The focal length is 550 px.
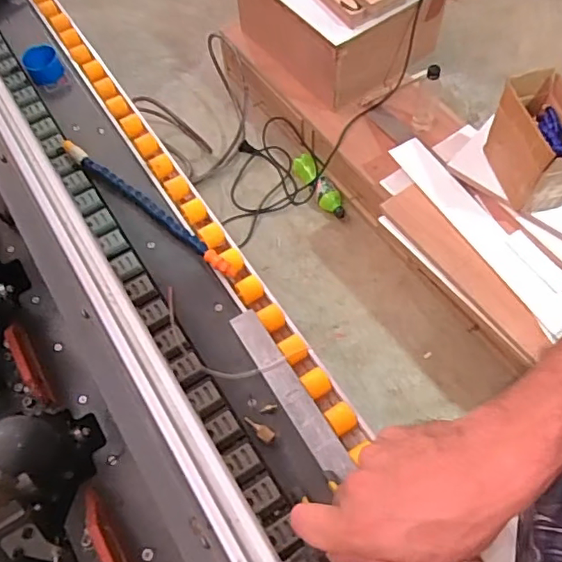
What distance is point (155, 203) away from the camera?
26.52 inches

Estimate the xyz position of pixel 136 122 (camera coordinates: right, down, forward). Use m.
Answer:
(-0.201, -0.221, 0.769)

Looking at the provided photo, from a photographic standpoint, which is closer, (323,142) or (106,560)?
(106,560)

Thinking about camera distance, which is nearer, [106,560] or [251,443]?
[106,560]

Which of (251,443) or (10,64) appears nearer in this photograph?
(251,443)

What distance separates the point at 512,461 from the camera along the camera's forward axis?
0.308m

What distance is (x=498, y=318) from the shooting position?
1165 millimetres

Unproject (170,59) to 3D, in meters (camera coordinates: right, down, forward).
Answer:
(-0.391, -0.785, 1.956)

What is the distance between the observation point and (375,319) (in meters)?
1.448

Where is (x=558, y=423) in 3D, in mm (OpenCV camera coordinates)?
(153, 79, 304)

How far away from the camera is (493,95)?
183.9 cm

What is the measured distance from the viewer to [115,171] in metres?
0.703

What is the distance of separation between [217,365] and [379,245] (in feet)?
3.354

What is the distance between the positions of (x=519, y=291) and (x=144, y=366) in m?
0.966

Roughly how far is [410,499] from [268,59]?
1.496 m

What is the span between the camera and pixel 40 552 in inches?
19.80

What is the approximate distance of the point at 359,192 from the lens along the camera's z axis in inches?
59.53

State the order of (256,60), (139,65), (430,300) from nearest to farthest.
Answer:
1. (430,300)
2. (256,60)
3. (139,65)

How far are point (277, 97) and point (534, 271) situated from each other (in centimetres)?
87.8

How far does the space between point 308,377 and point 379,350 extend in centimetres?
85.2

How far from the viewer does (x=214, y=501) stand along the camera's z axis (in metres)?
0.399

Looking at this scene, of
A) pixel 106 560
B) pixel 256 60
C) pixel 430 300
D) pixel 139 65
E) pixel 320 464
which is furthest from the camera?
pixel 139 65

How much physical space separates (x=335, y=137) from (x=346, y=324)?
531 millimetres
